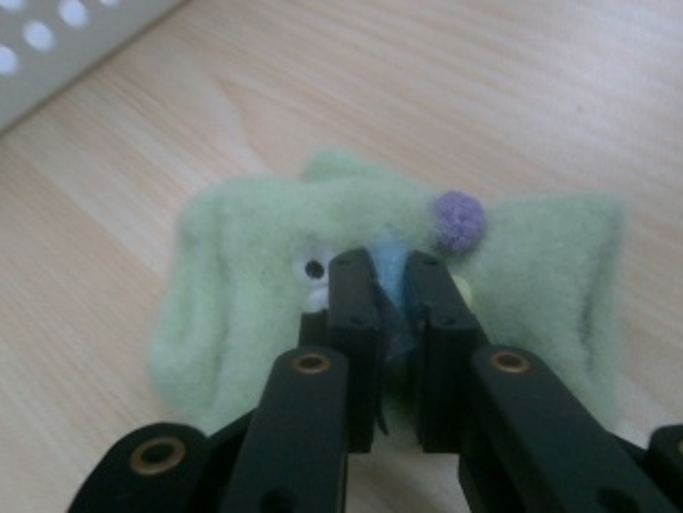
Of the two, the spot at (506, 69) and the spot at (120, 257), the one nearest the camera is the spot at (120, 257).
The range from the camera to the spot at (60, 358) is 132 millimetres.
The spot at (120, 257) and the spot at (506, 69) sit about 150 millimetres from each other.
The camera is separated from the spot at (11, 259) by 148 millimetres.
